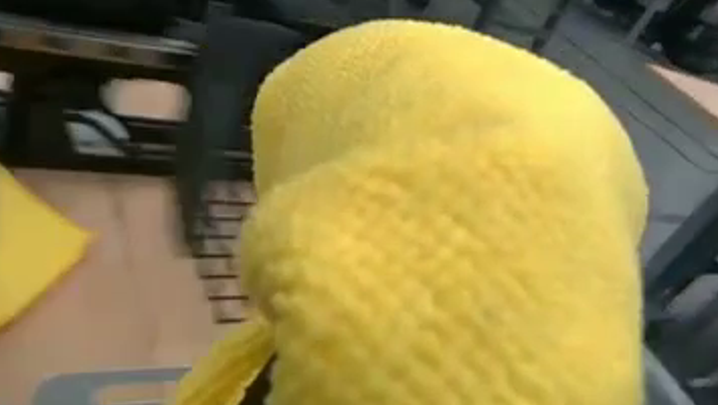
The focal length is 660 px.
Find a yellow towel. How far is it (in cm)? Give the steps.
Pixel: (441, 231)
Endpoints: (241, 242), (642, 377)
Size in pixels = √((642 - 241)² + (377 - 242)²) = 423 px
Real size ≈ 4.4 cm
Distance from the camera = focal length × real size / size in pixels = 660 × 4.4 / 423 = 6.9 cm
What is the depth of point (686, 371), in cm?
221.2
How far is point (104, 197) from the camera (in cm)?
59.4
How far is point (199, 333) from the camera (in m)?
0.52
